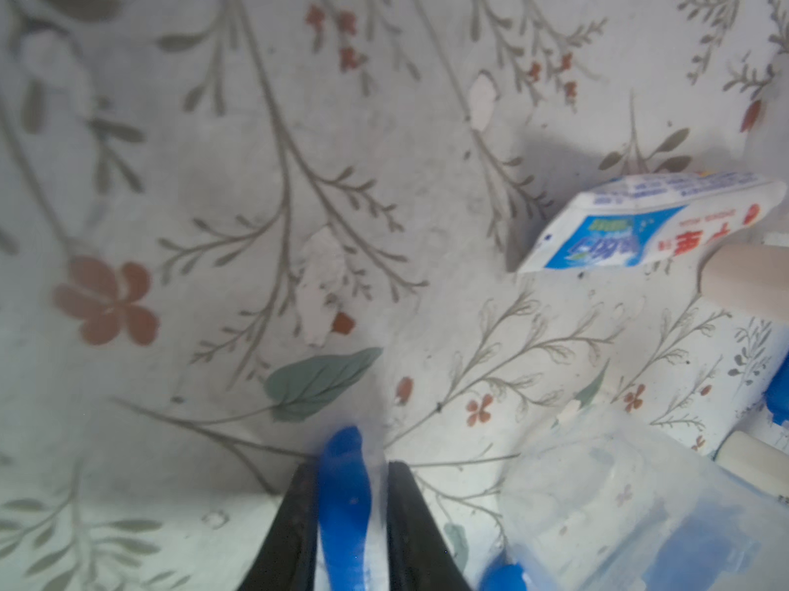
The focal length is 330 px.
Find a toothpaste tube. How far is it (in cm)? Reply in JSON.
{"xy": [647, 229], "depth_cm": 9.0}
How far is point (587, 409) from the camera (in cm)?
12.8
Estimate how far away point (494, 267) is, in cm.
9.3
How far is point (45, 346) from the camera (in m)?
0.065
